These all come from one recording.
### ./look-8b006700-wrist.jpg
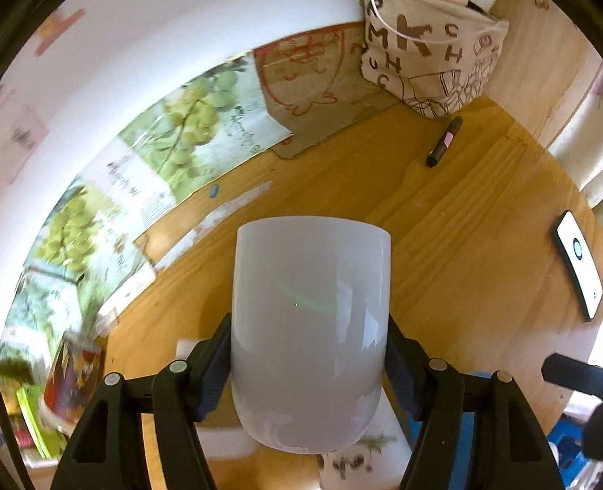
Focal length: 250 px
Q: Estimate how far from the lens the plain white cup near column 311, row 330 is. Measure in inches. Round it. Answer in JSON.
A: {"value_in": 3}
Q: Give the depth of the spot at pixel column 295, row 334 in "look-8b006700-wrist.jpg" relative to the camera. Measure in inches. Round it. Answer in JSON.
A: {"value_in": 3}
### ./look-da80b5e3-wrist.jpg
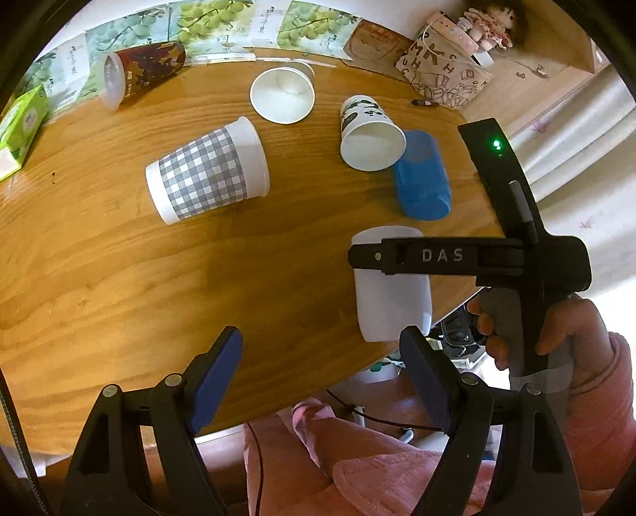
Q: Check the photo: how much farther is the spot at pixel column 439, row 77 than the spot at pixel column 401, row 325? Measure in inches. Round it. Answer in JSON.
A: {"value_in": 8}
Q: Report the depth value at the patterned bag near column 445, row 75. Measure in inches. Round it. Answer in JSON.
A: {"value_in": 14}
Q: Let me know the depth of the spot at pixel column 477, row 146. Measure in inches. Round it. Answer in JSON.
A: {"value_in": 4}
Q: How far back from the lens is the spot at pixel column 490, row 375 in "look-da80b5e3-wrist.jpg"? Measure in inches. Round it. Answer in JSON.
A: {"value_in": 32}
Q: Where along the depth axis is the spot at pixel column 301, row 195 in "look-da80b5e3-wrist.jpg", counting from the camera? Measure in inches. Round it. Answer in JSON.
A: {"value_in": 9}
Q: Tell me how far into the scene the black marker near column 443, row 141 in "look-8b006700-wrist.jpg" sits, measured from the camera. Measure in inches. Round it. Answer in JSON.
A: {"value_in": 9}
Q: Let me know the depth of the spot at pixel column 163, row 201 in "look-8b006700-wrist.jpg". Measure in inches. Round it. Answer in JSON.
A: {"value_in": 10}
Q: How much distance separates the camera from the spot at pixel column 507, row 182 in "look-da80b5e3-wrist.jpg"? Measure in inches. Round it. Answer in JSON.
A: {"value_in": 4}
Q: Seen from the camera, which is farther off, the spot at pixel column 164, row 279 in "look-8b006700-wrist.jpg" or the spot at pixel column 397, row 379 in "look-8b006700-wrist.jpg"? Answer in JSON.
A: {"value": "spot at pixel column 164, row 279 in \"look-8b006700-wrist.jpg\""}
